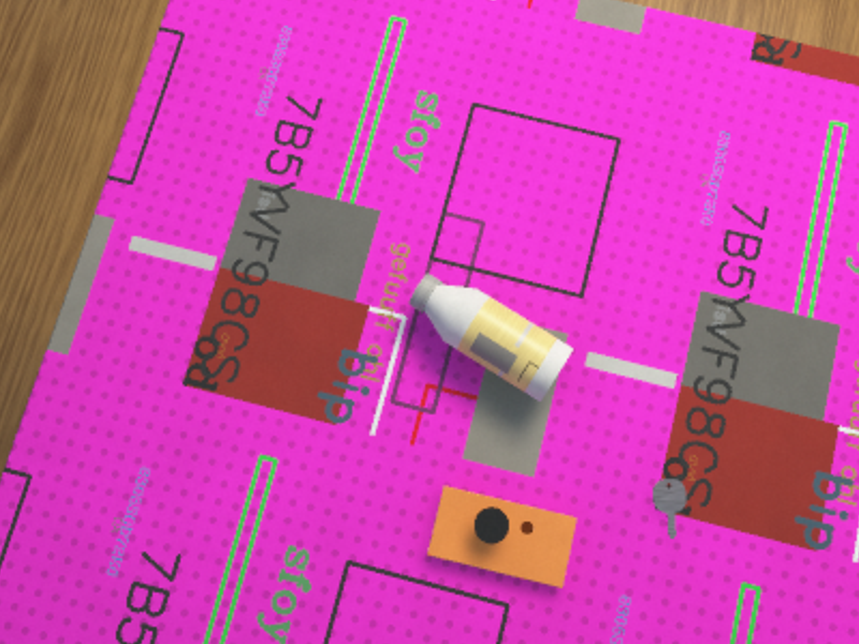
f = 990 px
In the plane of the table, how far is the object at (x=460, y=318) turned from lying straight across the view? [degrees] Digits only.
33
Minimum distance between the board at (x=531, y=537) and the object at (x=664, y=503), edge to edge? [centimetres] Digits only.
6.4
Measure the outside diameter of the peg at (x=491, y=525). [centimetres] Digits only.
2.7
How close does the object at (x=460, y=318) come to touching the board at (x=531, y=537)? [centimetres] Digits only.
8.2
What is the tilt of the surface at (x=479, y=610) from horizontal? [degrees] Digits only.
0
